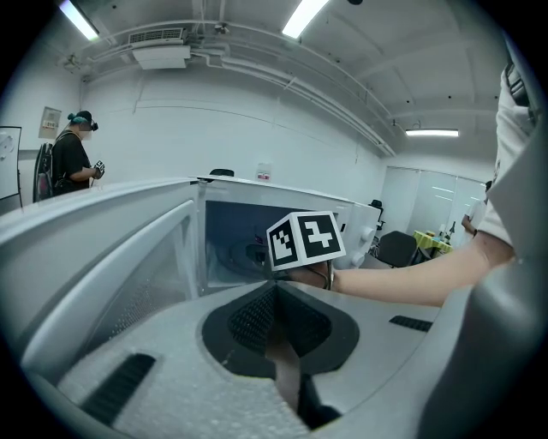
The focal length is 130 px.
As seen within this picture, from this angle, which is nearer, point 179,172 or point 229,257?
point 229,257

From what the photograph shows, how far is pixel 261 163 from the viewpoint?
2.25 metres

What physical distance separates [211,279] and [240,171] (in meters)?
2.19

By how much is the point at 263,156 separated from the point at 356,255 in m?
2.31

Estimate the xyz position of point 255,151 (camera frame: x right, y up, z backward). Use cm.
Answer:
(-33.5, 120.2, -215.3)

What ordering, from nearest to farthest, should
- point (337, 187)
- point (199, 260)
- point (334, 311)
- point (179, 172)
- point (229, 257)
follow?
point (334, 311), point (199, 260), point (229, 257), point (179, 172), point (337, 187)

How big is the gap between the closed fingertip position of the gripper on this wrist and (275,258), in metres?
0.07

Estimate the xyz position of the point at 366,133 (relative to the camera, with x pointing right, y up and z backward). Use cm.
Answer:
(222.8, 207.0, -242.0)

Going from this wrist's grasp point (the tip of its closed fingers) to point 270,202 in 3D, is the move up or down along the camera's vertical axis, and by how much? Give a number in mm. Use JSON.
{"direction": "up", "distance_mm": 80}

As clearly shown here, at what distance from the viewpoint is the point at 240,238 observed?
1.484 feet

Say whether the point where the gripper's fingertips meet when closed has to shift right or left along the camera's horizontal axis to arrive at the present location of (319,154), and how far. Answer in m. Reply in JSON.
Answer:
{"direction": "right", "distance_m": 1.002}

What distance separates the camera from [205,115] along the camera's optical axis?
1.68 metres

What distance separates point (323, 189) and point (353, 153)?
1433mm

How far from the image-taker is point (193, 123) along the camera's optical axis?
64.98 inches

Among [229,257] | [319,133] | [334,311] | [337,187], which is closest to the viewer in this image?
[334,311]

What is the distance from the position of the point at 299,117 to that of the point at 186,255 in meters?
3.02

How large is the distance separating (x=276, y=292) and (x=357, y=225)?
289mm

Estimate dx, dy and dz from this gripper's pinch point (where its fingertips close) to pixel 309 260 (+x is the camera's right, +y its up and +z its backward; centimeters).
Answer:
(3.2, 0.6, -3.0)

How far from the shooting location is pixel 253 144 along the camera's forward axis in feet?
6.90

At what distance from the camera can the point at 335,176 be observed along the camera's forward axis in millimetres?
2925

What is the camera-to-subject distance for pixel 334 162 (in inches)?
110.72

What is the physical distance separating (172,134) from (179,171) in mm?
646

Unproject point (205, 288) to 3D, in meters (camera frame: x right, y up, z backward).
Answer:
(-0.139, -0.142, -0.226)

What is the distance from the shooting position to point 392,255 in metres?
1.20

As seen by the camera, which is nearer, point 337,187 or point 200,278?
point 200,278

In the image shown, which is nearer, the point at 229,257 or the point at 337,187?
the point at 229,257

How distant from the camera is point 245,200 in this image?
20.6cm
